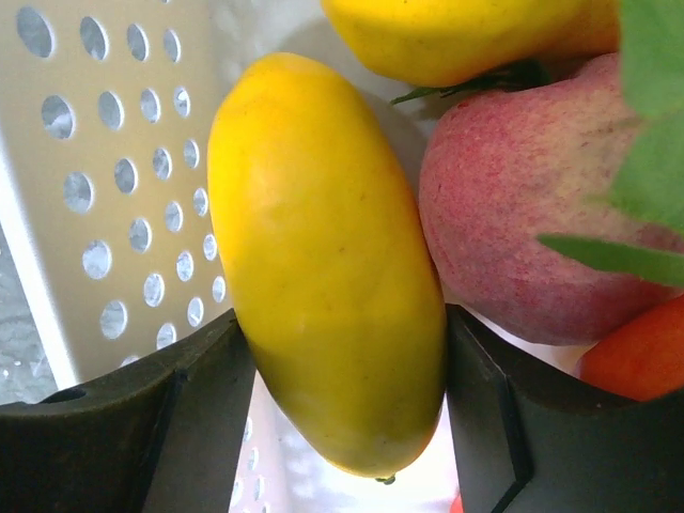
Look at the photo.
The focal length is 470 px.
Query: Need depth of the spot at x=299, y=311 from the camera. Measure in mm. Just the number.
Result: 107
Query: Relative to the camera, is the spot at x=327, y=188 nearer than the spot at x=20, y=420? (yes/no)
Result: No
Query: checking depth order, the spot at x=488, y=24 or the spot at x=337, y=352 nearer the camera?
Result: spot at x=488, y=24
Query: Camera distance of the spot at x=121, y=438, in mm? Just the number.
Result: 68
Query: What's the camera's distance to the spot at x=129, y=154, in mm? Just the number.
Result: 110
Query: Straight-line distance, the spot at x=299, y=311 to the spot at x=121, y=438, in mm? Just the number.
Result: 46
